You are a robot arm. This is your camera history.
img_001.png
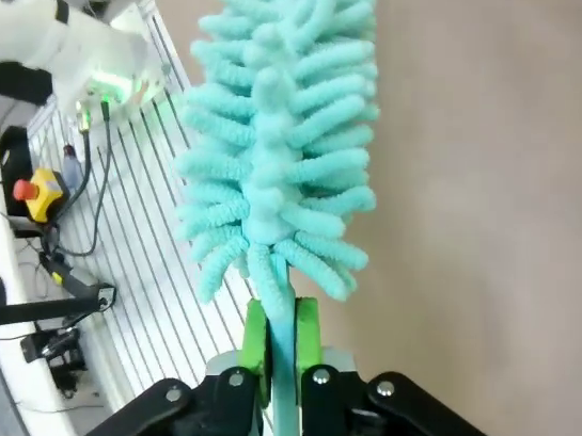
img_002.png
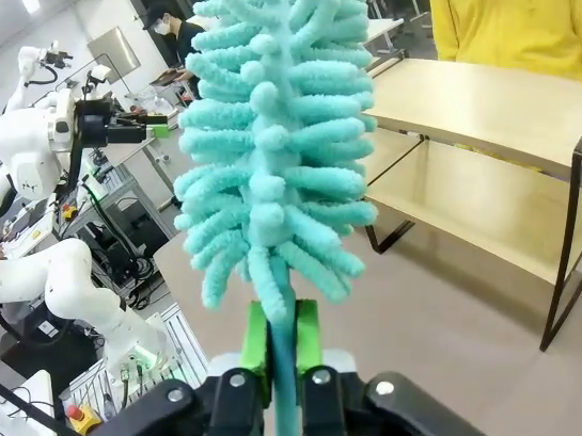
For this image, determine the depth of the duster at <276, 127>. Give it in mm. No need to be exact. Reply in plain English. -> Its depth is about 112 mm.
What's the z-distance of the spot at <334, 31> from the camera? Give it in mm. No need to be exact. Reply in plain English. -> Looks like 120 mm.
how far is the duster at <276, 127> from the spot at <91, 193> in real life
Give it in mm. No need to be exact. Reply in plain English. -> 2289 mm or so.
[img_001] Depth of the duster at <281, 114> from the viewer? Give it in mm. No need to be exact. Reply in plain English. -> It's 113 mm away.
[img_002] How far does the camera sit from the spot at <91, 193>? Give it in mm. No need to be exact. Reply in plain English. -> About 2071 mm.
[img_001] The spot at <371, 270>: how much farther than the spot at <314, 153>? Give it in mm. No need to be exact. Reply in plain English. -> 194 mm.
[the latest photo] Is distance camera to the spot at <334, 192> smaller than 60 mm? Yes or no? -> no
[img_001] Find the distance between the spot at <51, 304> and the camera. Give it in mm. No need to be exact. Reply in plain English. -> It's 408 mm away.
